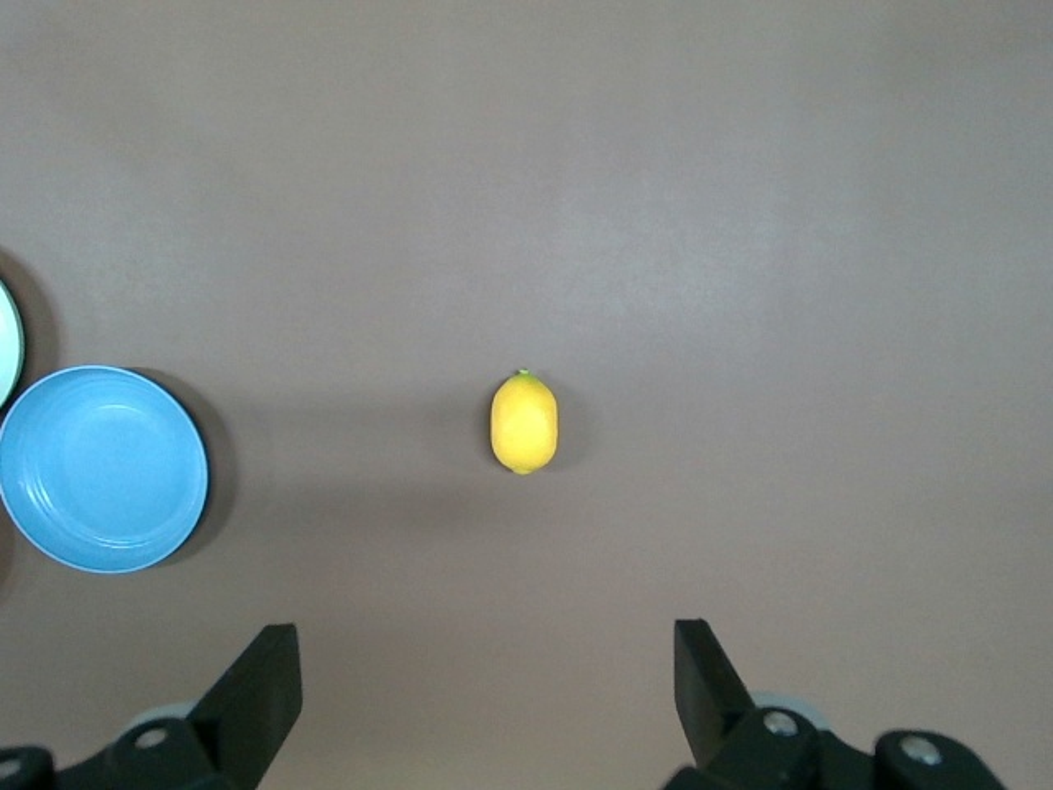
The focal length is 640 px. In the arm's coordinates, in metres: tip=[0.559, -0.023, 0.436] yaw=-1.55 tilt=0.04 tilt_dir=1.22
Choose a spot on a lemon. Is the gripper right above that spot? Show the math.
Lemon: at (527, 422)
Spot straight below the gripper: (530, 422)
Error right in the image ≈ -0.003 m
Error up in the image ≈ 0.000 m
Image right, in the arm's axes = (cos(yaw), sin(yaw)) = (cos(-1.55), sin(-1.55)) = (0.021, -1.000)
Image up, in the arm's axes = (-sin(yaw), cos(yaw)) = (1.000, 0.021)
Move = error right × image right + error up × image up = -0.003 × (0.021, -1.000) + 0.000 × (1.000, 0.021) = (0.000, 0.003) m
Target = tip + move = (0.559, -0.023) + (0.000, 0.003) = (0.559, -0.020) m
Length of the move = √(0.000² + 0.003²) = 0.003 m
Lined up (within 0.02 m)? 0.003 < 0.02, so yes
